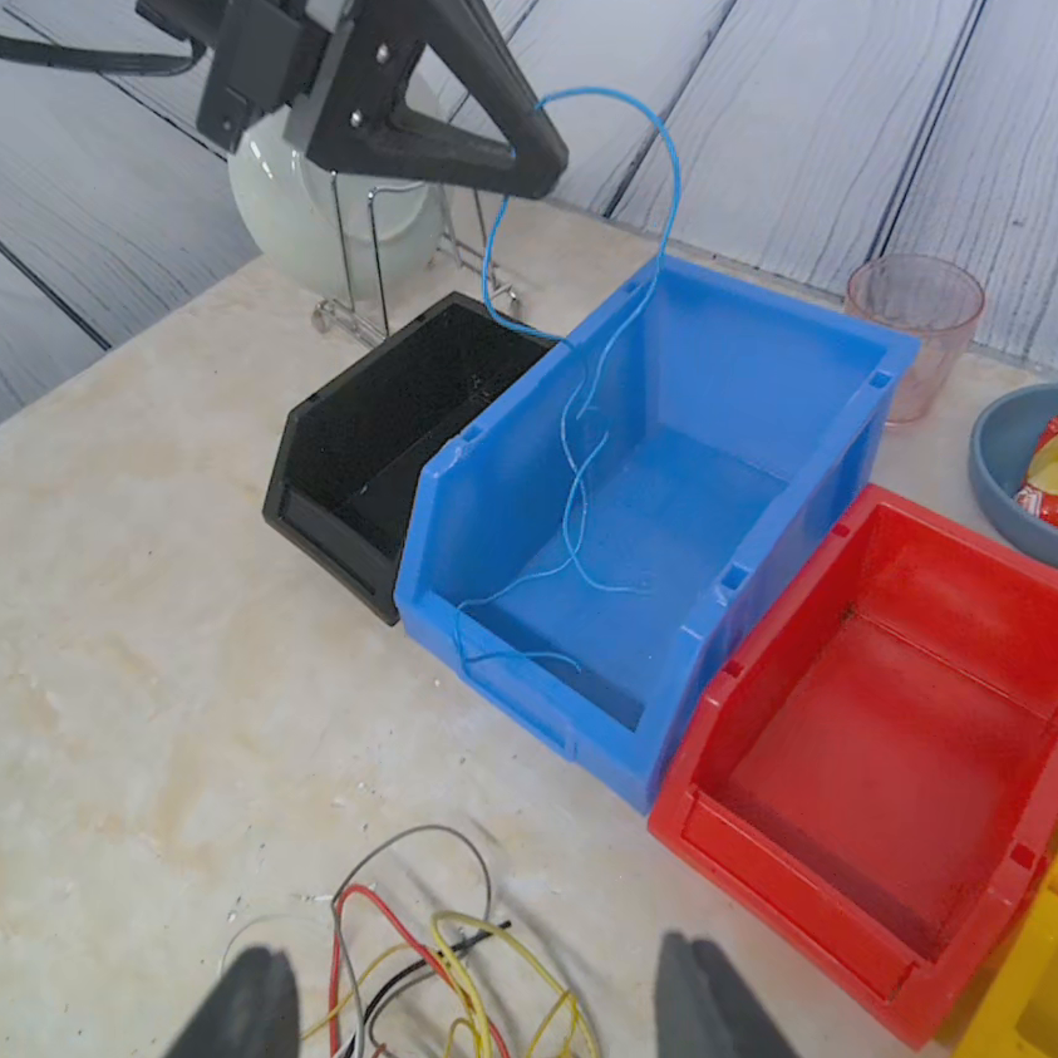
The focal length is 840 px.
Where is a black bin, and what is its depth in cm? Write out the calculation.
Pixel: (365, 431)
Endpoints: (318, 561), (466, 296)
Size in the image = sqrt((466 - 318)^2 + (561 - 296)^2) = 304 px
True size ≈ 18.5 cm
Depth = focal length * true size / size in the image = 840 * 18.5 / 304 = 51.1 cm
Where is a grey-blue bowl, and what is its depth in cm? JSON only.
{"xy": [1010, 424], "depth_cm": 47.3}
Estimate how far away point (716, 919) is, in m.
0.358
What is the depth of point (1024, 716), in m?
0.391
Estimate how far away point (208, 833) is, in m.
0.413
